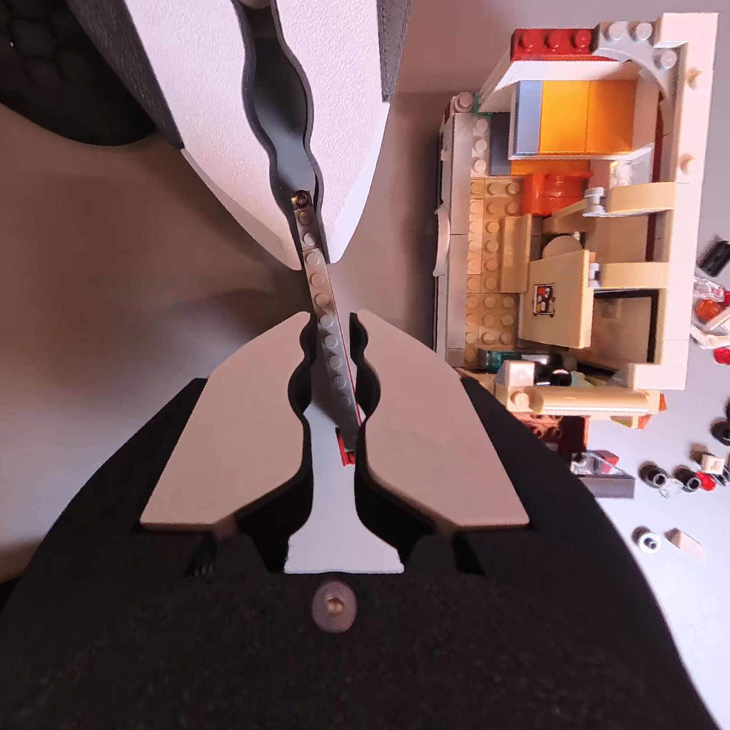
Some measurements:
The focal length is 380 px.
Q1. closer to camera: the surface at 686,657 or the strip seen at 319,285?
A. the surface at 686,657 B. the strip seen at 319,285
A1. B. the strip seen at 319,285

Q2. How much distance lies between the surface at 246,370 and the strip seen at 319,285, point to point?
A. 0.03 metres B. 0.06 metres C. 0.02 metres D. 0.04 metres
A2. B. 0.06 metres

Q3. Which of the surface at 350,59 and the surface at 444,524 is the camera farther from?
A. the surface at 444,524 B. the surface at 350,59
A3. B. the surface at 350,59

